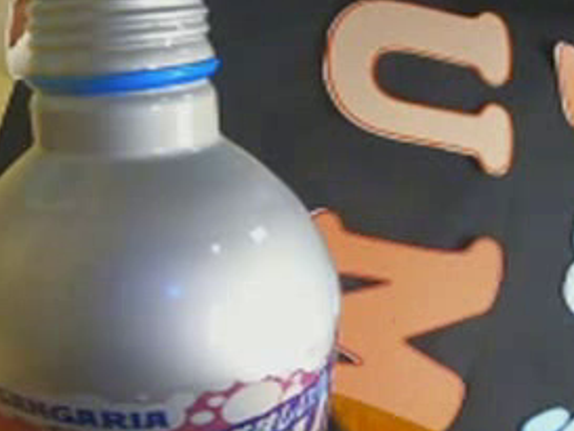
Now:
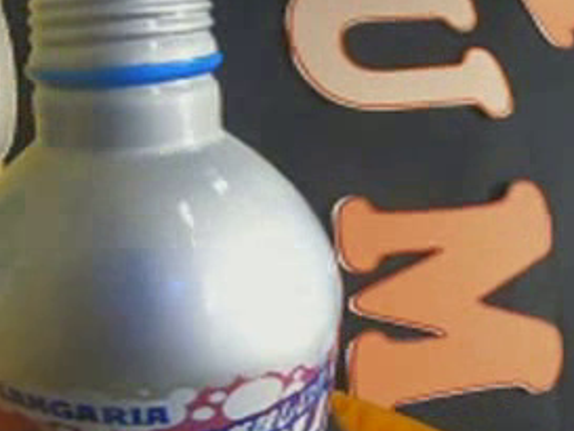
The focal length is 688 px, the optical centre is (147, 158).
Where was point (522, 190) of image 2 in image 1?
[485, 247]
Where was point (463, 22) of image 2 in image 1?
[495, 77]
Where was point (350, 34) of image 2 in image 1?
[384, 59]
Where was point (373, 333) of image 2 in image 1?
hidden
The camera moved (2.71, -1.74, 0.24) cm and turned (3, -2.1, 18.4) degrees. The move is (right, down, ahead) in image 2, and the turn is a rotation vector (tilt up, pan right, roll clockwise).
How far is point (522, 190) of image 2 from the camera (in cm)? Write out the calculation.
Match in image 1: (485, 247)
Lens distortion: too large to triangulate
Estimated depth ≈ 82.8 cm
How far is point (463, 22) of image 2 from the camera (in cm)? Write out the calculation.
Match in image 1: (495, 77)
Lens distortion: too large to triangulate
Estimated depth ≈ 89.1 cm
